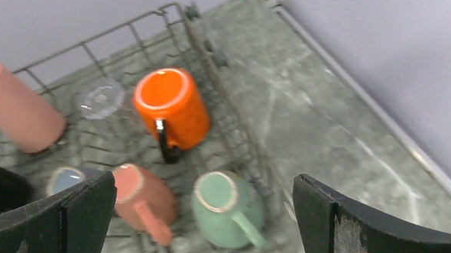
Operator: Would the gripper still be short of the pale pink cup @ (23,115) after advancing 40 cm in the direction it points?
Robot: Nope.
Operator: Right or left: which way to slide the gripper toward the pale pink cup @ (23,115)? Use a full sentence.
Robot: Compared with the jaws, the pale pink cup @ (23,115) is off to the left.
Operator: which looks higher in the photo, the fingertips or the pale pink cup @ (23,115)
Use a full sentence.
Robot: The pale pink cup @ (23,115) is higher in the photo.
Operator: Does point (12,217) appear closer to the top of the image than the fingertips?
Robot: Nope.
